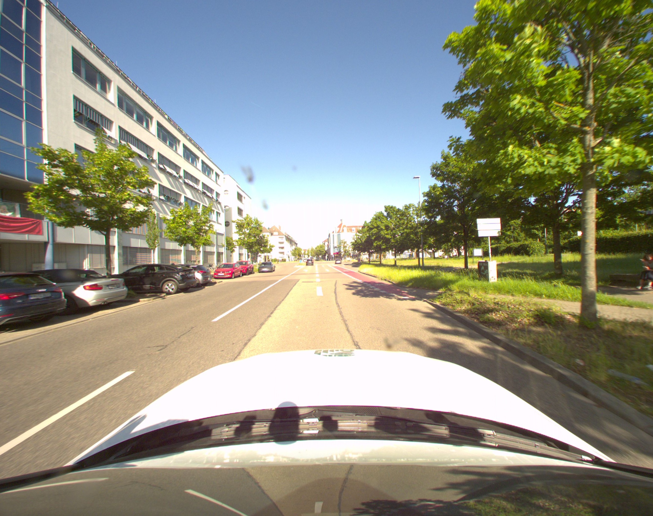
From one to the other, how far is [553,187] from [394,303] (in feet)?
16.9

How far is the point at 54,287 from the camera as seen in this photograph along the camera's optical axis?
6629mm

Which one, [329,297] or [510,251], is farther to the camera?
[510,251]

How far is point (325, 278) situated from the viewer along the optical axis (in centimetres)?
1892

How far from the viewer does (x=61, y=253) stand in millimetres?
17810

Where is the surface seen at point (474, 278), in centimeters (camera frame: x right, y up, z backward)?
(640, -95, -1089)

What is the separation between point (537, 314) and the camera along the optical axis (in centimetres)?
515

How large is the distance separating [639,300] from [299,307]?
8.91 meters

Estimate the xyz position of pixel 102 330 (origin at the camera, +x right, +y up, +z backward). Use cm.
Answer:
(-534, -171, -571)

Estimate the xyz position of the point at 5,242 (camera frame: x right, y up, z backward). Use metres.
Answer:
(-20.38, 0.90, -15.29)

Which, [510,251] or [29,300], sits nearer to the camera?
[29,300]

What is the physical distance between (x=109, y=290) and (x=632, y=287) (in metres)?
18.2

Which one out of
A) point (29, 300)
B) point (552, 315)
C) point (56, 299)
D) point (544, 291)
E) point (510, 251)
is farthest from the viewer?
point (510, 251)

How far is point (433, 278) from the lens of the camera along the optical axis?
12125 millimetres

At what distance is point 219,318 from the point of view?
21.7 feet

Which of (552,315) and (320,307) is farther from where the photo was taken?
(320,307)

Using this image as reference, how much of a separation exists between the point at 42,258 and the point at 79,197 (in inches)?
462

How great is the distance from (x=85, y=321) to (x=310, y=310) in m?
6.37

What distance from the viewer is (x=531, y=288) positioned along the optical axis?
823cm

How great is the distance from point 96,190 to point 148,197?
6.11 ft

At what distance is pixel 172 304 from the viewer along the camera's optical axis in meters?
9.18

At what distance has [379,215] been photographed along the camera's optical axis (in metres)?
36.7

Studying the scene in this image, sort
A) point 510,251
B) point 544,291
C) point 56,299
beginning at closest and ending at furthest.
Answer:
point 56,299
point 544,291
point 510,251
